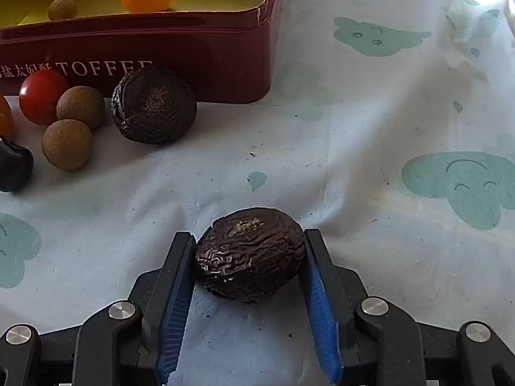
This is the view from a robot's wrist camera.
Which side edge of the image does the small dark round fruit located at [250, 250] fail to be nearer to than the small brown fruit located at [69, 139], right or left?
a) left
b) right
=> a) left
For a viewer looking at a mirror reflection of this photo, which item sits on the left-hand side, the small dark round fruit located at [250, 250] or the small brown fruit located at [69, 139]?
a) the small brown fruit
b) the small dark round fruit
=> b) the small dark round fruit
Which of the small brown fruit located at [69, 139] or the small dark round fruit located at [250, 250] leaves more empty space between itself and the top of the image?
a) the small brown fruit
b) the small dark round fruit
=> b) the small dark round fruit
